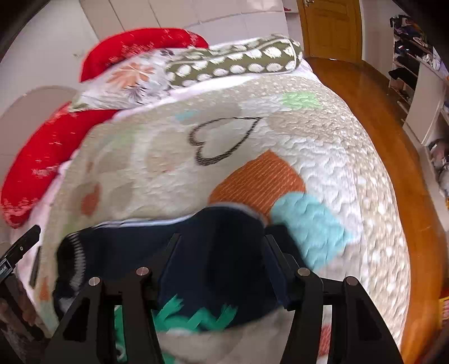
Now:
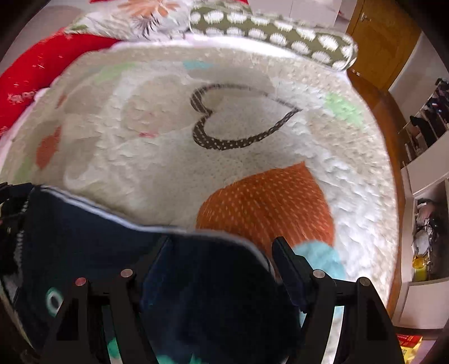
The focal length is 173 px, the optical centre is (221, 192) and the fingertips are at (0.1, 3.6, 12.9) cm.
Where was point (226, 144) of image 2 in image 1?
[217, 159]
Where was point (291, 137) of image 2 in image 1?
[258, 138]
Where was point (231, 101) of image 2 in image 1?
[214, 131]
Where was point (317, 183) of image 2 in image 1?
[281, 158]
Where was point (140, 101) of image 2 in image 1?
[155, 151]
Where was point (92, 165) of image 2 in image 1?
[133, 199]
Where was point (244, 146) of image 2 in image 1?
[228, 155]
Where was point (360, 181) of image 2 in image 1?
[321, 144]
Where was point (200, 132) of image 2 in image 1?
[200, 158]
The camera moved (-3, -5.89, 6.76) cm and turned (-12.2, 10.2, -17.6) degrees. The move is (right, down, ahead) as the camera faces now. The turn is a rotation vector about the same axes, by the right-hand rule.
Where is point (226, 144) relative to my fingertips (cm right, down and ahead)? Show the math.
Same point in image 1: (217, 159)
Lens distortion: small
Without the rotation = (217, 159) rotated by (12.2, -10.2, 17.6) degrees = (202, 114)
Shift in y = 114 - 144 = -30 px
Pixels from centre = 114 - 192 = -78 px
Depth = (focal length × move down - pixels from centre × move ahead) / shift = (173 × (-5.89) - (-78) × 6.76) / (-30) = (-1018.97 - (-527.28)) / (-30) = -491.69 / (-30) = 16.4 cm
Right of the camera ≈ 0.4 cm
Down from the camera ≈ -4.7 cm
From the fingertips = (right, down, depth) - fingertips = (0.4, -4.7, 16.4) - (0.1, 3.6, 12.9) = (0.3, -8.3, 3.5) cm
Is that point where the fingertips would close? no
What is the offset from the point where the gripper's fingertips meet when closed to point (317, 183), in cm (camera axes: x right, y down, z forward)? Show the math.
Same point in image 1: (281, 158)
Lens distortion: too large to triangulate
Depth by eye ≈ 13.8 cm
Right of the camera ≈ 8.6 cm
Down from the camera ≈ -0.8 cm
From the fingertips = (right, down, depth) - fingertips = (8.6, -0.8, 13.8) - (0.1, 3.6, 12.9) = (8.5, -4.4, 0.9) cm
Is that point where the fingertips would close? no
